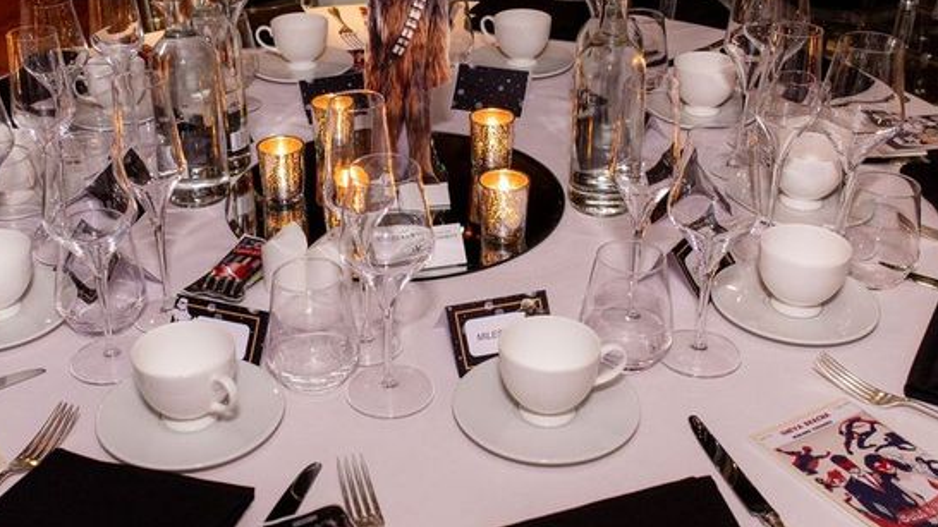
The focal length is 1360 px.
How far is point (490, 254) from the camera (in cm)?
133.1
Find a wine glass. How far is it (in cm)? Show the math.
Position in the image: (385, 268)
Edge pixels: (385, 151), (392, 416)
Apparent span = √((392 − 385)² + (416 − 151)²) = 265 px
Physical span ≈ 22.4 cm
Distance = focal length × physical span ÷ apparent span = 1360 × 22.4 ÷ 265 = 115.0 cm
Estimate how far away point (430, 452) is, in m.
1.050
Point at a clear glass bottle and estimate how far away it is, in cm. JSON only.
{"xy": [607, 93], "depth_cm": 140.9}
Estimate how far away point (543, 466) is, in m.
1.024
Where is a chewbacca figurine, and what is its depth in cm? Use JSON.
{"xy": [408, 47], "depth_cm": 141.2}
